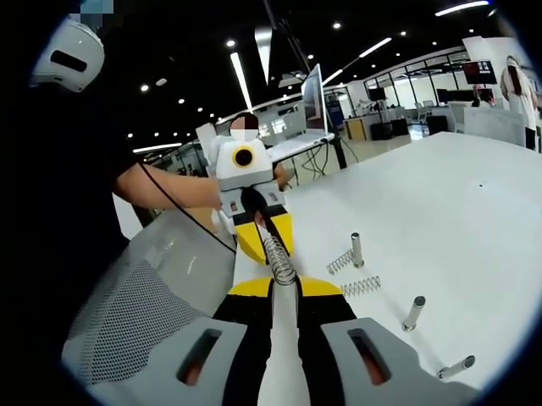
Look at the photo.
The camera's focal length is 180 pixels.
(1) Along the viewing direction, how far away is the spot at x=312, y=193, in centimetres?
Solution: Around 56.1 centimetres
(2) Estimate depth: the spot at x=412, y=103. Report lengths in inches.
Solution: Around 145.7 inches
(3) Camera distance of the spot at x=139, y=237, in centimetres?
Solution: Around 22.1 centimetres
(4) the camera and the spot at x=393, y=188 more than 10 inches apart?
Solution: Yes
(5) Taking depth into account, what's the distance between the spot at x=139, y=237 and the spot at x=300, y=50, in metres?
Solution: Around 0.845 metres
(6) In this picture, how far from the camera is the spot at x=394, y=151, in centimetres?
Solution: Around 65.1 centimetres
